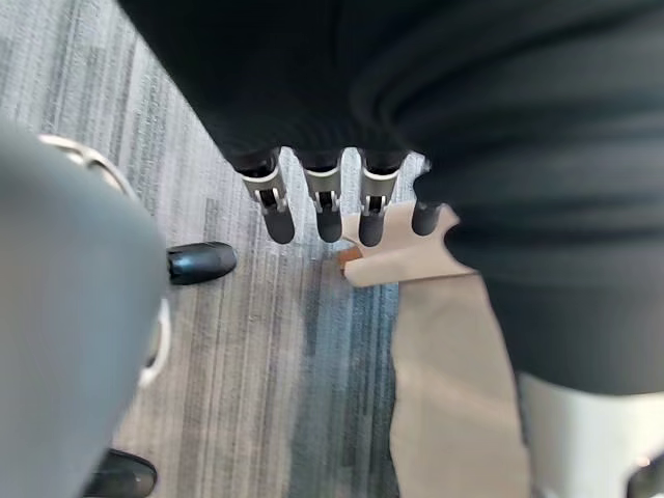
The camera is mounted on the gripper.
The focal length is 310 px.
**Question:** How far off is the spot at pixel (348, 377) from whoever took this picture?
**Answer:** about 62.8 centimeters

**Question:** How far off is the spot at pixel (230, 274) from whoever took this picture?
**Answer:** about 56.5 centimeters

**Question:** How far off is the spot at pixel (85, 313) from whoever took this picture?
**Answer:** about 14.0 centimeters

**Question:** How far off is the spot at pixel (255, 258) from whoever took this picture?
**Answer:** about 57.9 centimeters

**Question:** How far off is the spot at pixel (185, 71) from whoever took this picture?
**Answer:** about 6.9 centimeters

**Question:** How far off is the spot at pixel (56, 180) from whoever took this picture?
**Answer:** about 13.3 centimeters

